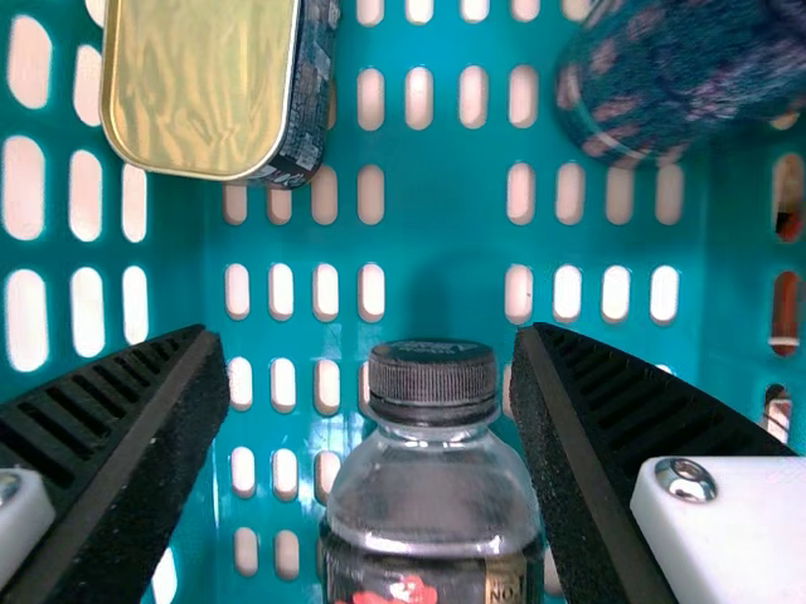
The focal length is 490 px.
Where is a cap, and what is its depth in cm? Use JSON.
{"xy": [426, 383], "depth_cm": 13.4}
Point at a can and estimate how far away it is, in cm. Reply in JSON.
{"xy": [217, 87], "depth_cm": 13.7}
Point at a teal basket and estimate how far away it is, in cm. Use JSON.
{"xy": [505, 229], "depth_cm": 18.3}
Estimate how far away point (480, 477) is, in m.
0.14
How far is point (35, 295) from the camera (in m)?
0.13
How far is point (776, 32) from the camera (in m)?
0.08
